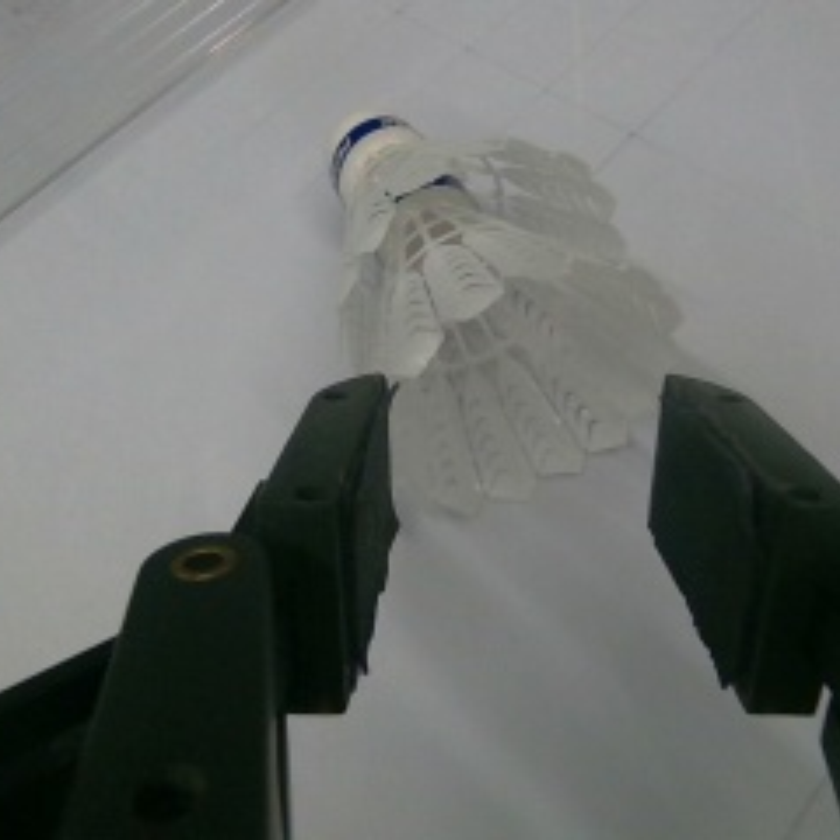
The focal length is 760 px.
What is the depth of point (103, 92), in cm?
23.6
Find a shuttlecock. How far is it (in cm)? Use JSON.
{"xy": [561, 302], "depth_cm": 18.4}
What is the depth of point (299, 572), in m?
0.074
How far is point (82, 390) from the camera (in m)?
0.190
